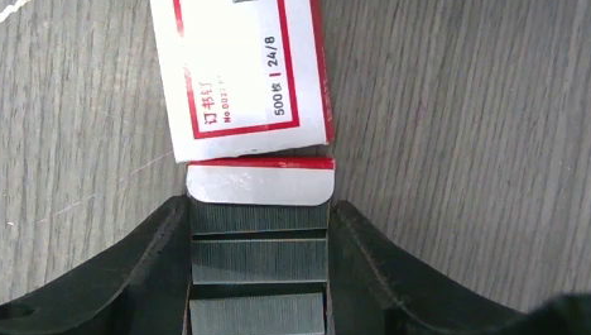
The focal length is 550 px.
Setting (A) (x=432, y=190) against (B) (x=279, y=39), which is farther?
(A) (x=432, y=190)

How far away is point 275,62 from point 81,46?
0.174 feet

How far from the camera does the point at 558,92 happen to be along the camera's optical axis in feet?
0.495

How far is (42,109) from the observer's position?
14.3cm

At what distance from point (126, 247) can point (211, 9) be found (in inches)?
2.35

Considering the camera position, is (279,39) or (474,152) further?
(474,152)

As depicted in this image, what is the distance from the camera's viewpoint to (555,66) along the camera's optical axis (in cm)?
14.9

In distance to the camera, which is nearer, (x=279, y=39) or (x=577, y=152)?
(x=279, y=39)

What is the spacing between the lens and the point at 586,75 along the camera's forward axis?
15.0 centimetres

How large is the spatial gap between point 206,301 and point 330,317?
0.118ft

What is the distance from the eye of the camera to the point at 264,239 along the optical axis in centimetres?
14.3

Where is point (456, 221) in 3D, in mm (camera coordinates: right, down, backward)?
(45, 15, -157)

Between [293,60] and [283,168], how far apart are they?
0.027 m

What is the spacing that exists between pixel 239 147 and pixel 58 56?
55 millimetres

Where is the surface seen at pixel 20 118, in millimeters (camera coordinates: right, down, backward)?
(-74, -13, -143)

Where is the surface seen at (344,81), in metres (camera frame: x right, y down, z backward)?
(0.013, -0.023, -0.147)

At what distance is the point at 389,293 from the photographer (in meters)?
0.083

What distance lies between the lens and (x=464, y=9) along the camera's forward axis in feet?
0.475

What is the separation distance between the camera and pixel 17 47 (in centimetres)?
14.0

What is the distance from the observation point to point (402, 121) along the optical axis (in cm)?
15.0
